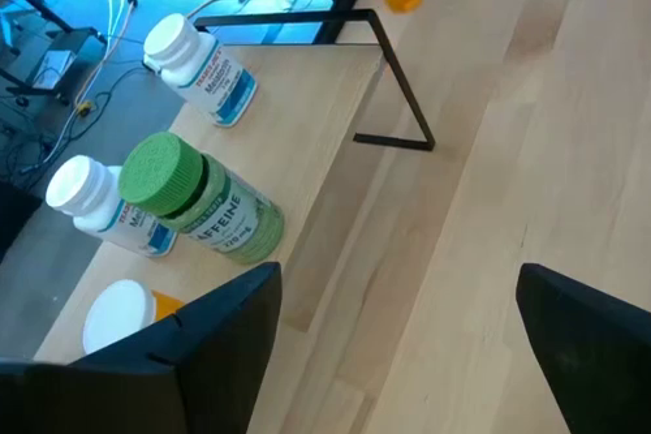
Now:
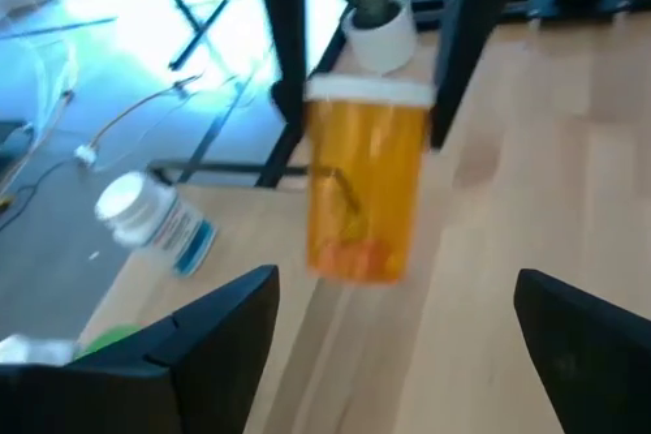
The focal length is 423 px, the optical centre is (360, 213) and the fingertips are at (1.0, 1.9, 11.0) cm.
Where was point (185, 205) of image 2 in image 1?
[226, 56]
